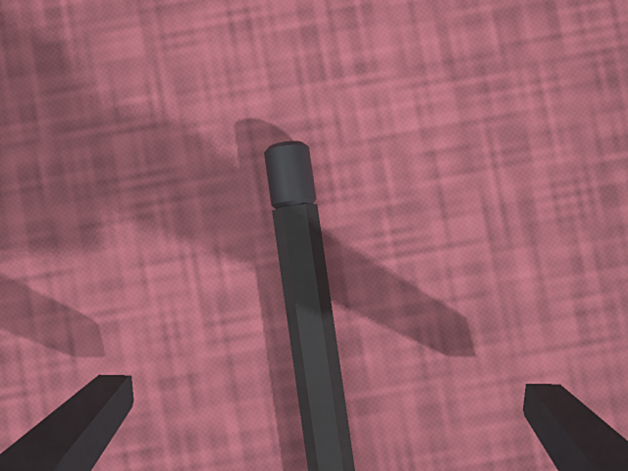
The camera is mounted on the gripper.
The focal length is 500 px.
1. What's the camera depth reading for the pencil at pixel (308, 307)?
3.8 inches
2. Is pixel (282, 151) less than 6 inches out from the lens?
yes
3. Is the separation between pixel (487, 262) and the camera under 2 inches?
no
